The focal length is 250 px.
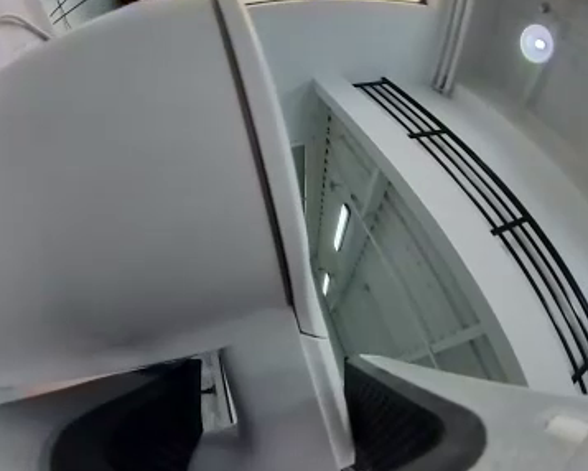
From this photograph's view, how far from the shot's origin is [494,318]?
157.2 centimetres

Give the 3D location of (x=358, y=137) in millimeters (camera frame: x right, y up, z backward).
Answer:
(784, 1188, -2878)

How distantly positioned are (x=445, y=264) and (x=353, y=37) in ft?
11.390

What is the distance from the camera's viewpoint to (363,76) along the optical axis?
374.0cm

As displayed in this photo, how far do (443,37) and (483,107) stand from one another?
1407mm

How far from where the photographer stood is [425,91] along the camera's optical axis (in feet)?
12.459

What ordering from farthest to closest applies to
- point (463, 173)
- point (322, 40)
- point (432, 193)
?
1. point (322, 40)
2. point (463, 173)
3. point (432, 193)

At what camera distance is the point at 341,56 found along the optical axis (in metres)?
3.403

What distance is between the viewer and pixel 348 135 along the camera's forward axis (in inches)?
141.62

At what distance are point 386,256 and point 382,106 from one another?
2.181 m

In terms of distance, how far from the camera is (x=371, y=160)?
314.0cm

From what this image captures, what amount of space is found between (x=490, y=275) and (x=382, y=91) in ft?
10.569

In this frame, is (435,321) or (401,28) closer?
(435,321)

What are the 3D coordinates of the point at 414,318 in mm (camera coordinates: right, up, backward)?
(1580, -1077, -3004)

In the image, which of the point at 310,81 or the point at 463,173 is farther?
the point at 310,81

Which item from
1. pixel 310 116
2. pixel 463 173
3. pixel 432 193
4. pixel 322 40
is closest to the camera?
pixel 432 193

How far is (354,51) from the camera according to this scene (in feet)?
11.103

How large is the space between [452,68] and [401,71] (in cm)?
92.2

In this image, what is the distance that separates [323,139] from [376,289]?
287.1 centimetres

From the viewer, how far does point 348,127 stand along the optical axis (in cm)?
303.3

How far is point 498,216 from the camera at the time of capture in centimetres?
222.5

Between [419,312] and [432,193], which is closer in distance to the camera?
[432,193]

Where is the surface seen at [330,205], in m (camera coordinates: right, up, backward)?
(0.745, 0.628, -5.065)
